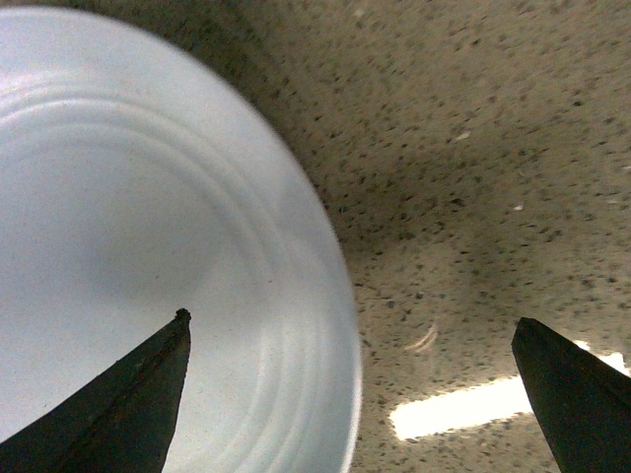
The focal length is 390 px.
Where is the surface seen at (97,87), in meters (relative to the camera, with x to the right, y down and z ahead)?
(-0.073, -0.052, 0.130)

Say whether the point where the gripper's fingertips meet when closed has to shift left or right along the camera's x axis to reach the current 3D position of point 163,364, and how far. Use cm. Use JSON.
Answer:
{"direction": "left", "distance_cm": 4.1}

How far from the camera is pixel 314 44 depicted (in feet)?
0.439

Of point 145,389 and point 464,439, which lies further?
point 464,439

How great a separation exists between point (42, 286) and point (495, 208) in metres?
0.168

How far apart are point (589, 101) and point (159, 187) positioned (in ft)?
0.474

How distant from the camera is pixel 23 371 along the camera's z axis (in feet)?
0.505

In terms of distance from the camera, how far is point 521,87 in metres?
0.125

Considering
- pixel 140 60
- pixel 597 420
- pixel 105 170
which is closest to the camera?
pixel 597 420

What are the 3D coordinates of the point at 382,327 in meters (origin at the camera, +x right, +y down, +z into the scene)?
(0.023, 0.030, 0.138)

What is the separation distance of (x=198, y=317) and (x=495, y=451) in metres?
0.114

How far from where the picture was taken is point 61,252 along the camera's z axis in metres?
0.147

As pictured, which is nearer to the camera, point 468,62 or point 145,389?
point 145,389

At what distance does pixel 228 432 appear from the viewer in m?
0.145

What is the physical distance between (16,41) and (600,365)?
182 mm

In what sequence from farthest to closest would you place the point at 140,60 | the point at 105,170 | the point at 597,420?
the point at 105,170, the point at 140,60, the point at 597,420

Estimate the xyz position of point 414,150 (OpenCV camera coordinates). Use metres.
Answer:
(0.033, -0.031, 0.131)

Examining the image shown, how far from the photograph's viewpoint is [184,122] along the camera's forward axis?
0.126 metres

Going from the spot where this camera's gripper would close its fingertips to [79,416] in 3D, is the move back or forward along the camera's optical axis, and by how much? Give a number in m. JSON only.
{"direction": "back", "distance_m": 0.035}

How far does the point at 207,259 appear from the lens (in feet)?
0.454

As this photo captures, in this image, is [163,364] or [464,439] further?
[464,439]

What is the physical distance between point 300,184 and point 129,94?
0.222ft

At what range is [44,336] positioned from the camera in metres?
0.151

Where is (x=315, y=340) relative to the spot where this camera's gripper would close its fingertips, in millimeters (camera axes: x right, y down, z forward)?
(-8, 9, 24)

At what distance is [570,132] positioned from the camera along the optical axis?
123 millimetres

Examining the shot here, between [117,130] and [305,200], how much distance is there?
7.7cm

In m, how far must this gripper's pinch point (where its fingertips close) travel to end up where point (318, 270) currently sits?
0.020
